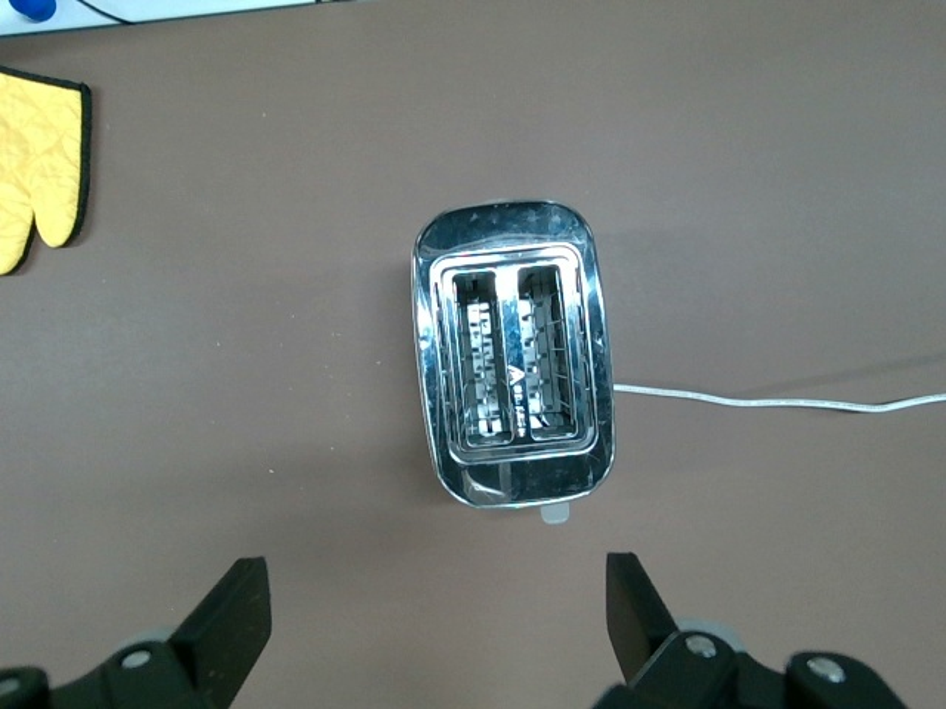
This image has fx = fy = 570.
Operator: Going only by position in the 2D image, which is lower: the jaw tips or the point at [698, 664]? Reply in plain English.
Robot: The point at [698, 664] is lower in the 2D image.
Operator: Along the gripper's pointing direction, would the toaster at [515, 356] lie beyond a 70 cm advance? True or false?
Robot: False
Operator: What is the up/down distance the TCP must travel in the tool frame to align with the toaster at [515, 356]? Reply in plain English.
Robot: To bring the jaws onto the toaster at [515, 356] vertically in the wrist view, the gripper should travel 2.5 cm up.
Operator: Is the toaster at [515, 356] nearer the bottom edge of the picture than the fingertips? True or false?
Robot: False.
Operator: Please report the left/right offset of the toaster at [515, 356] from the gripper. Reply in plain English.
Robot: The TCP must translate sideways to align with the toaster at [515, 356], by 4.5 cm to the right.
